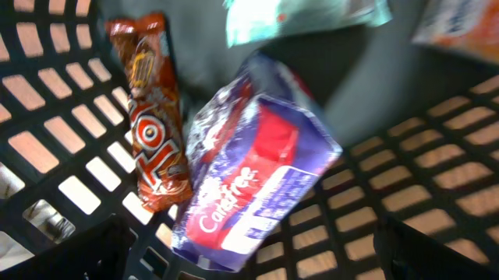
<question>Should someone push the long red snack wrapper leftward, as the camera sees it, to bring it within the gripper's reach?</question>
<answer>no</answer>
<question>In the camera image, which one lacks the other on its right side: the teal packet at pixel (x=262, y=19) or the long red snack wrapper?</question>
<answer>the teal packet</answer>
